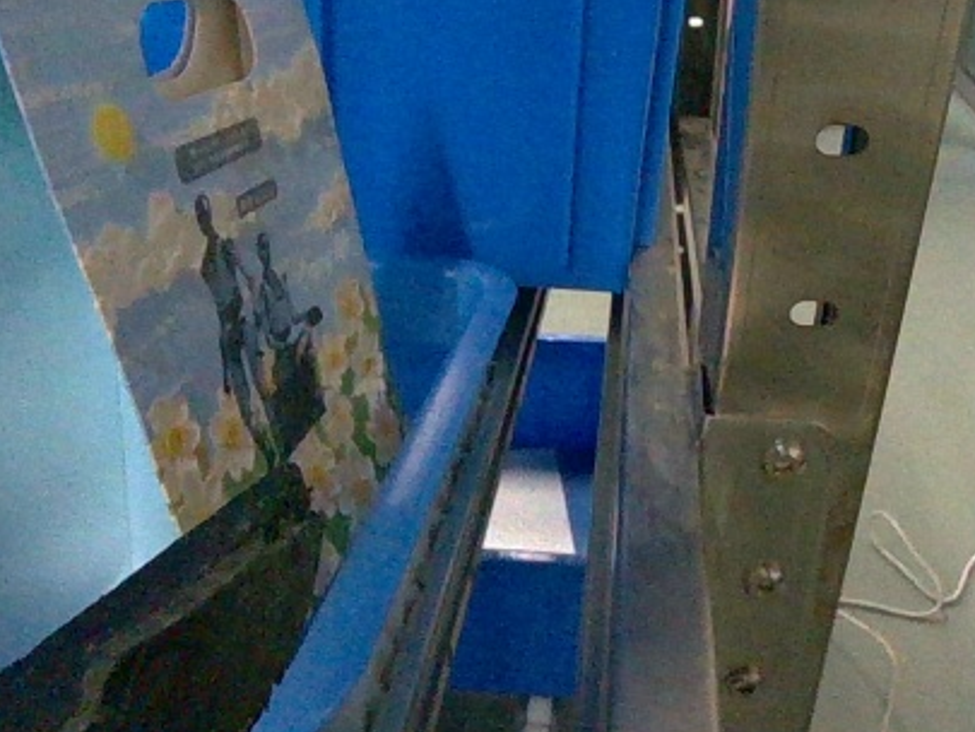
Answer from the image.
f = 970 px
The axial distance from the jaws to the flower gift bag is 3.1in.
For the fingers to line up with the flower gift bag, the hand should shift 4.0in left.
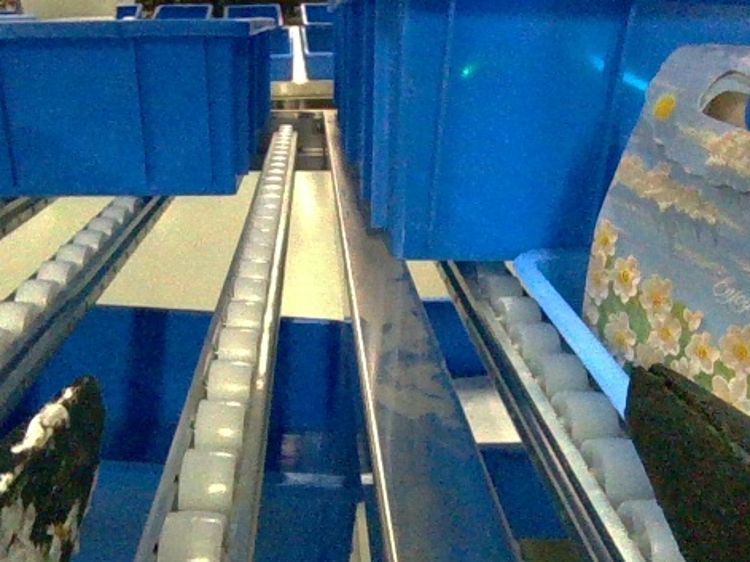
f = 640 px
The axial distance from the jaws to the flower gift bag is 5.3in.
For the fingers to line up with the flower gift bag, the hand should shift 5.7in right.
